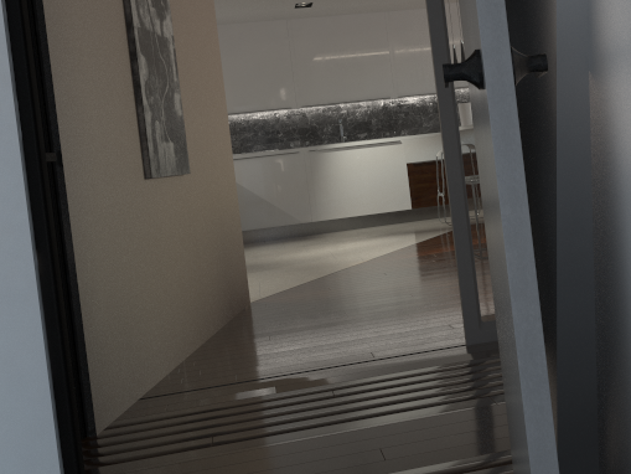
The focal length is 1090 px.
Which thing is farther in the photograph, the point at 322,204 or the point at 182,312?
the point at 322,204

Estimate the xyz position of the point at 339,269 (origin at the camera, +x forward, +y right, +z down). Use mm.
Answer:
(8494, 183, 248)

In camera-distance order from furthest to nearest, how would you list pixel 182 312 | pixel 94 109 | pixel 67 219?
1. pixel 182 312
2. pixel 94 109
3. pixel 67 219

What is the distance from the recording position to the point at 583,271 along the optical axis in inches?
78.3

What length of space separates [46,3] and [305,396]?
65.1 inches

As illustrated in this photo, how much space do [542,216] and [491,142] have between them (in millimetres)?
576

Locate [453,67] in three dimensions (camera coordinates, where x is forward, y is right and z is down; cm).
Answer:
(158, 20, -25)

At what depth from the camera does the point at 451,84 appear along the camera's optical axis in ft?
15.0

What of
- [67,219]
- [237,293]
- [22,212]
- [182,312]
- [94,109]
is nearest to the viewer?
[22,212]

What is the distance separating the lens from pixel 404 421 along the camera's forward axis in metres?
3.55

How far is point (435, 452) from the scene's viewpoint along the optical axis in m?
3.13

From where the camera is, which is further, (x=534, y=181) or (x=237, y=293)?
(x=237, y=293)

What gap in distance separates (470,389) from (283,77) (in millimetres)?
9435

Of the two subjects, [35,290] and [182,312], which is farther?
[182,312]

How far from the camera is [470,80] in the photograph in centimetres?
157

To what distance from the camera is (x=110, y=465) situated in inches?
142

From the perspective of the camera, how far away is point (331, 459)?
325 centimetres

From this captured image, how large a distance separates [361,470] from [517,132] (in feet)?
5.79

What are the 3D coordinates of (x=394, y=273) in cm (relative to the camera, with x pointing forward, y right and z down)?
(774, 55, 26)

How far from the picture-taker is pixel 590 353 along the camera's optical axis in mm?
2130

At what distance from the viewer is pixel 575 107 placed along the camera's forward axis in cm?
175

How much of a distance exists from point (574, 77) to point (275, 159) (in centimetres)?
1096

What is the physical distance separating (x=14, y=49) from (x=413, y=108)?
1121 cm
